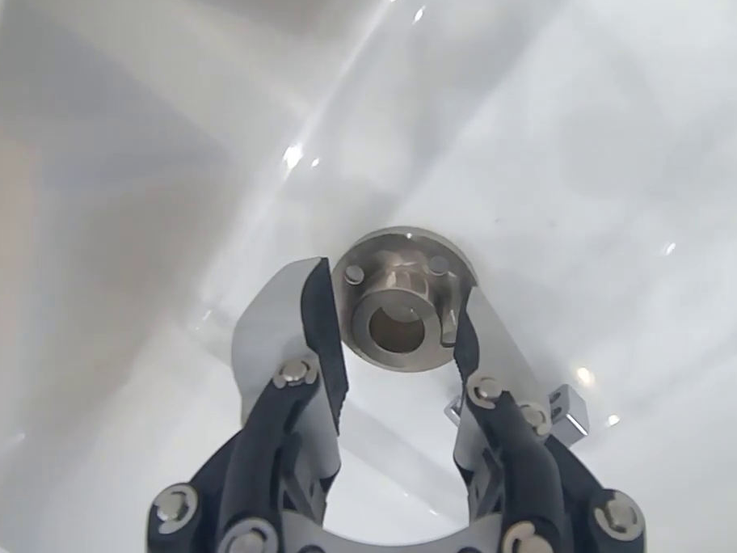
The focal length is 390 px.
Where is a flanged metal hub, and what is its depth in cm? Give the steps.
Pixel: (419, 262)
Edge pixels: (376, 365), (420, 229)
Span in pixels = sqrt((420 - 376)^2 + (365 - 229)^2) = 143 px
Actual span: about 4.9 cm
Depth = focal length * actual span / span in pixels = 390 * 4.9 / 143 = 13.4 cm
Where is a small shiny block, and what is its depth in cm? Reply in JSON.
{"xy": [564, 420], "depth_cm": 13.5}
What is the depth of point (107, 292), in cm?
16.1
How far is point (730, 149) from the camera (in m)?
0.106
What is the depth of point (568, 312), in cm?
13.5
